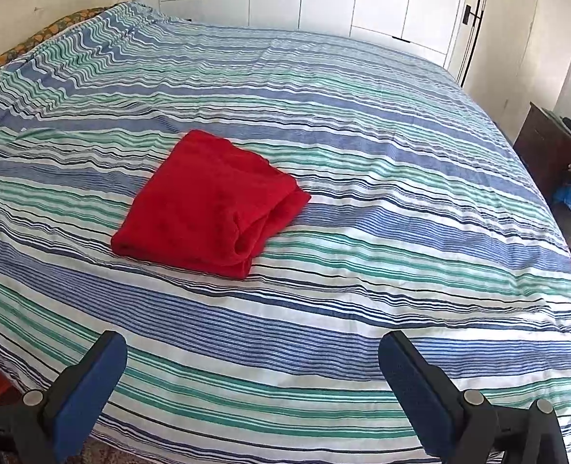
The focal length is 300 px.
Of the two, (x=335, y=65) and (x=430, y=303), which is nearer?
(x=430, y=303)

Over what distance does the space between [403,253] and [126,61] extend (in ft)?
3.641

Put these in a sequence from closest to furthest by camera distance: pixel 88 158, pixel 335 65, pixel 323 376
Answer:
pixel 323 376 → pixel 88 158 → pixel 335 65

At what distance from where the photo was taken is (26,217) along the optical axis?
347 millimetres

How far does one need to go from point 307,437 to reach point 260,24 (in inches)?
100.27

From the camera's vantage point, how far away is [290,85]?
0.734 meters

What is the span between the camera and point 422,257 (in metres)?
0.378

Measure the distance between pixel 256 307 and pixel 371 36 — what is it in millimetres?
2381

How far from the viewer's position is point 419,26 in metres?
1.745

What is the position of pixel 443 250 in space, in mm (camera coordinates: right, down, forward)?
(234, 25, 395)

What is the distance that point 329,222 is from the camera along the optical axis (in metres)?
0.395

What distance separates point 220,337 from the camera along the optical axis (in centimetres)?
26.5

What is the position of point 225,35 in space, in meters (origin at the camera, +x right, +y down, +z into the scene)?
(-0.260, -0.961, 1.195)

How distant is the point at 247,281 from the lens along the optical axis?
0.315 meters

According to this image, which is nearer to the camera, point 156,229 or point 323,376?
point 323,376

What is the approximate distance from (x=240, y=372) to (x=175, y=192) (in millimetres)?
235

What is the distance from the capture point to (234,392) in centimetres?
23.1

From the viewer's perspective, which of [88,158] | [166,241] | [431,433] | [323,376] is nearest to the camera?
[431,433]

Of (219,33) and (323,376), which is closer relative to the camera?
(323,376)

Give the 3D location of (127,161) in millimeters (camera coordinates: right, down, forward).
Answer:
(-277, -130, 464)

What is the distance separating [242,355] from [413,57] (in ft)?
5.657

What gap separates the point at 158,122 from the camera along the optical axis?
563 mm

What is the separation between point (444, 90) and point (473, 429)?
4.091 feet
